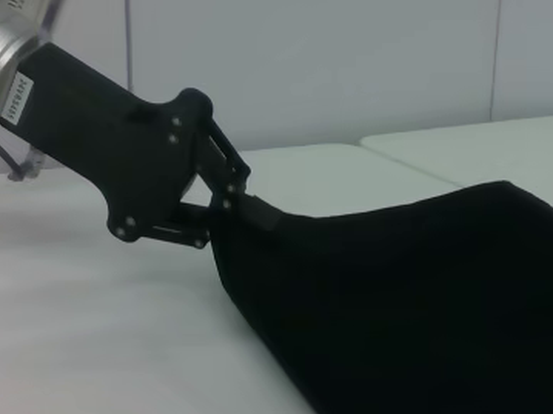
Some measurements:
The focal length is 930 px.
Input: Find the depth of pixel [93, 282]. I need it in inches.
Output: 21.4 in
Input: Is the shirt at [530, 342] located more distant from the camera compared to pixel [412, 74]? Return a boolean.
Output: false
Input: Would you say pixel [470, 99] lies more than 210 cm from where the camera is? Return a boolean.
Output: false
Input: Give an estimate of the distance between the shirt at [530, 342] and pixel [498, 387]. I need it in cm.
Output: 5.3 cm
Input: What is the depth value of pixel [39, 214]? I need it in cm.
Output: 65.8 cm
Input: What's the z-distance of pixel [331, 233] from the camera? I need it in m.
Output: 0.554 m
